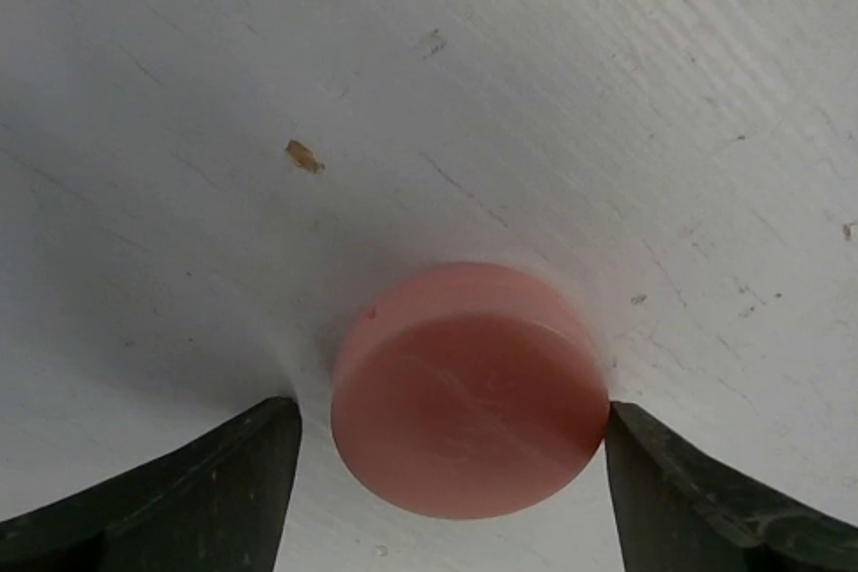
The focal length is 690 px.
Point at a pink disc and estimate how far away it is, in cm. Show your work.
Pixel: (470, 409)
Edges: (334, 391), (605, 391)
Size in pixels = 605 - 334 = 271 px
Real size ≈ 5.4 cm
Distance = focal length * real size / size in pixels = 690 * 5.4 / 271 = 13.7 cm
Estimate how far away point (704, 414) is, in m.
0.16
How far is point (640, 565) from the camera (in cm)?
12.0
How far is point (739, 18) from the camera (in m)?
0.11
